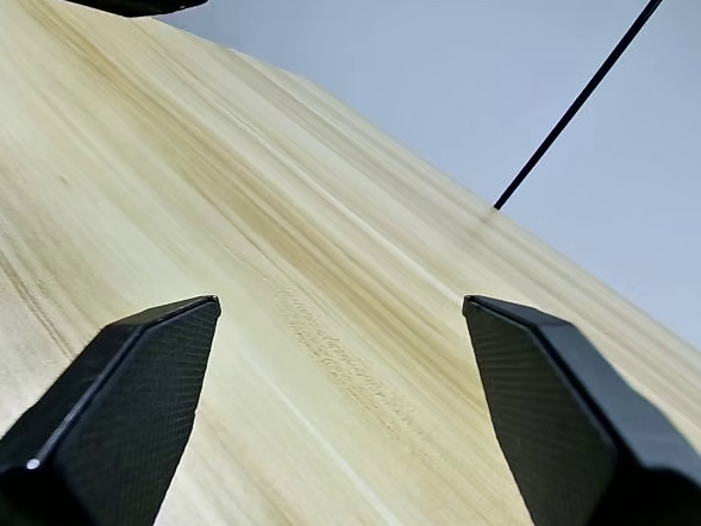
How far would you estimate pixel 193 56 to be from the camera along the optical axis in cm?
54.7

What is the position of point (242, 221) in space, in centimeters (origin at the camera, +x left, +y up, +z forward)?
(7.2, 2.7, 24.3)

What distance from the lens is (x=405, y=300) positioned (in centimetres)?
26.4

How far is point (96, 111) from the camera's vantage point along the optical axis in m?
0.27

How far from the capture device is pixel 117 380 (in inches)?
2.27

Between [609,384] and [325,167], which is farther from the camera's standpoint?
[325,167]

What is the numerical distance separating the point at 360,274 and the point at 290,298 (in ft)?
0.24

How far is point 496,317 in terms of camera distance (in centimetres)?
8.2

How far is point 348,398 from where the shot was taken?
6.34 inches

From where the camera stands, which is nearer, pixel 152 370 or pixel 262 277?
pixel 152 370

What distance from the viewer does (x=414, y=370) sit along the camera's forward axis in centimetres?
20.0

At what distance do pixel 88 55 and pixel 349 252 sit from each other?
316 millimetres

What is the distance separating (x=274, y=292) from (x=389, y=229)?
7.80 inches

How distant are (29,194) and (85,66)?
222 mm

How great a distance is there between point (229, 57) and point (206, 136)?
435 millimetres

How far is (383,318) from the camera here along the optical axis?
23.0cm

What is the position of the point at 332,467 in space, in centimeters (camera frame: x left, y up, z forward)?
(0.7, -7.6, 13.1)

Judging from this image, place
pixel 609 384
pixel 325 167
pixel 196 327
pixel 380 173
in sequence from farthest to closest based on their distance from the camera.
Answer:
1. pixel 380 173
2. pixel 325 167
3. pixel 196 327
4. pixel 609 384

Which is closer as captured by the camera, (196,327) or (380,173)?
(196,327)

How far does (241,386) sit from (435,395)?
10.4 cm

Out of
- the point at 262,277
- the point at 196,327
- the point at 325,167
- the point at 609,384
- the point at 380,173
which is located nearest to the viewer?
the point at 609,384

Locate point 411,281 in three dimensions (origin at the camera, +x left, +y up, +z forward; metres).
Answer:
(-0.050, -0.015, 0.297)

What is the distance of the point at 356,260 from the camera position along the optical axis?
0.28m
